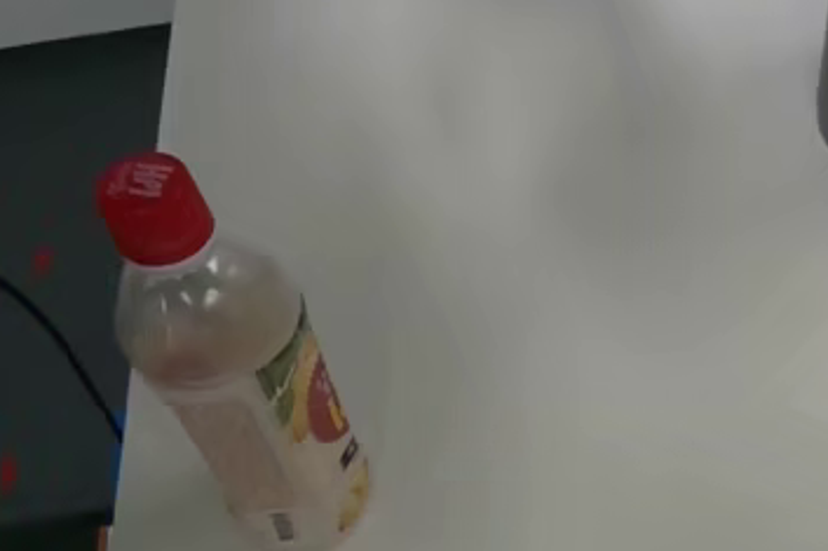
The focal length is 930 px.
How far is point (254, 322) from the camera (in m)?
0.327
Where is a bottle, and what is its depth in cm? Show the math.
Location: (238, 355)
Opposite edges: (162, 396), (301, 301)
Size in the image = √((301 - 162)² + (396 - 301)²) = 168 px
True size ≈ 6.1 cm
Depth = focal length · true size / size in the image = 930 · 6.1 / 168 = 33.8 cm
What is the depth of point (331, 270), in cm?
54.8
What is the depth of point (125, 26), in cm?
192.5
